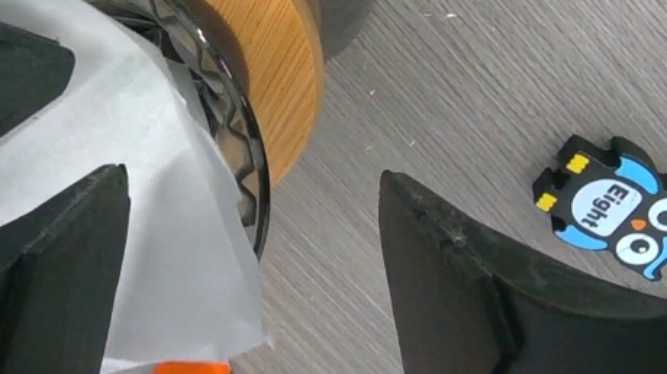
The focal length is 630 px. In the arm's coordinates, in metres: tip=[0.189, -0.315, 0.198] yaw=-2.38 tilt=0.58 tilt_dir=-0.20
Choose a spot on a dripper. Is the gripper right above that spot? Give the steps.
Dripper: at (264, 44)
Going straight down, the gripper lands at: (299, 119)
Offset right in the image ≈ -0.010 m
Offset up in the image ≈ 0.022 m
Image right, in the arm's axes = (cos(yaw), sin(yaw)) = (cos(-2.38), sin(-2.38)) = (-0.724, -0.690)
Image up, in the arm's axes = (-sin(yaw), cos(yaw)) = (0.690, -0.724)
Move = offset right · image right + offset up · image up = -0.010 · (-0.724, -0.690) + 0.022 · (0.690, -0.724) = (0.022, -0.009) m
New position = tip + move = (0.189, -0.315) + (0.022, -0.009) = (0.211, -0.324) m
Distance to move = √(0.022² + (-0.009)²) = 0.024 m
Lined up (within 0.02 m)? 0.024 ≥ 0.02, so no
